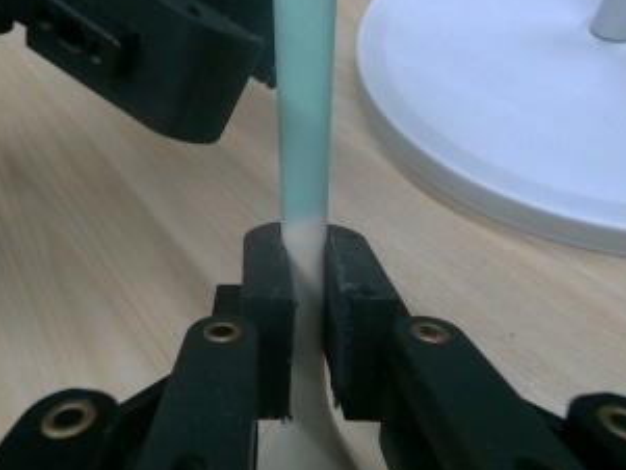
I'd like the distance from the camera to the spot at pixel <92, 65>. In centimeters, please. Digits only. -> 7.3
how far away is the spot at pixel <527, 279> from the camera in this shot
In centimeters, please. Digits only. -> 15.1
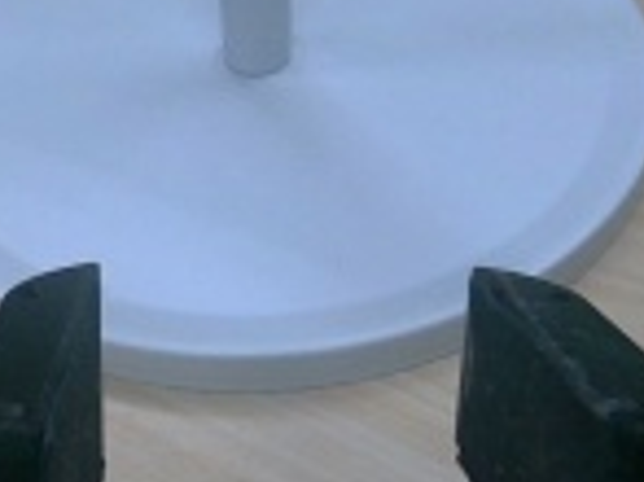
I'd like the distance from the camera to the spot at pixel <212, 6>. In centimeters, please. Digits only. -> 28.6
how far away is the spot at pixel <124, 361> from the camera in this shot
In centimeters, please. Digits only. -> 20.3
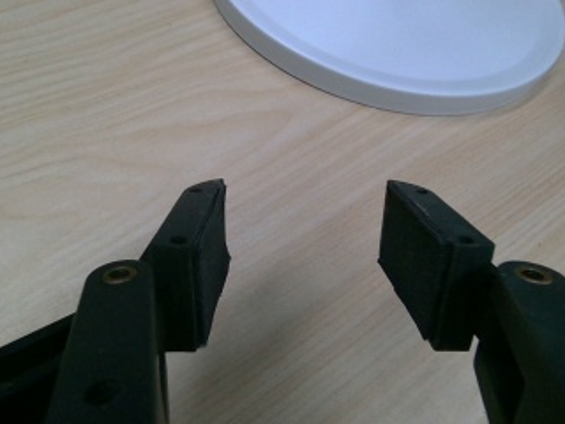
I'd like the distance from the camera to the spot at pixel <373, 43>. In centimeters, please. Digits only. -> 18.6
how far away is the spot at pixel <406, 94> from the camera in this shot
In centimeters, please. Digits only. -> 17.2
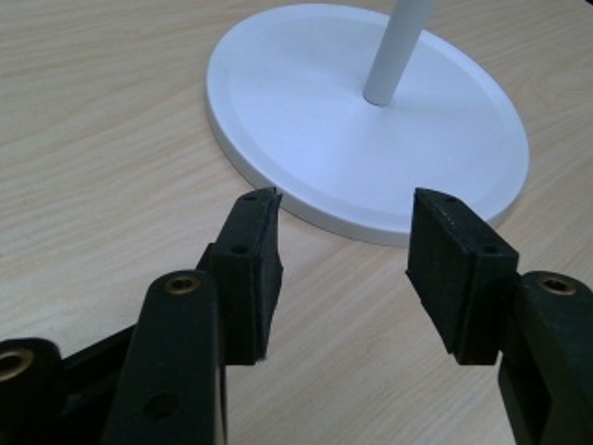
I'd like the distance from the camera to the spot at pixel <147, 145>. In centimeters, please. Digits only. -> 21.4
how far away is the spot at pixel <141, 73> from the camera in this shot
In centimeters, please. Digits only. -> 24.4
